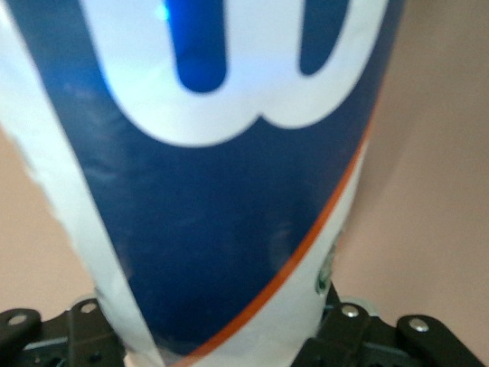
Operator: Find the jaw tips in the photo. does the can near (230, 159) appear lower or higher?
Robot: Higher.
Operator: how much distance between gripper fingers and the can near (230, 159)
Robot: 5.2 inches.
